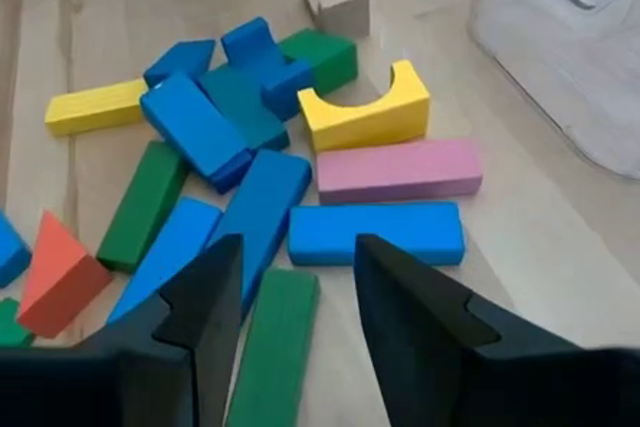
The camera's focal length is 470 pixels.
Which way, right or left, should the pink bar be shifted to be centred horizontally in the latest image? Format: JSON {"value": "left"}
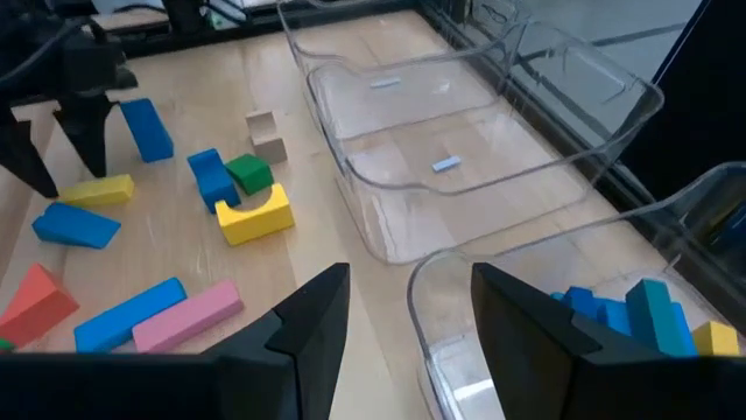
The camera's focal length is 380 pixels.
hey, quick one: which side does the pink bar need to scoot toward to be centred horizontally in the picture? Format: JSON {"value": "right"}
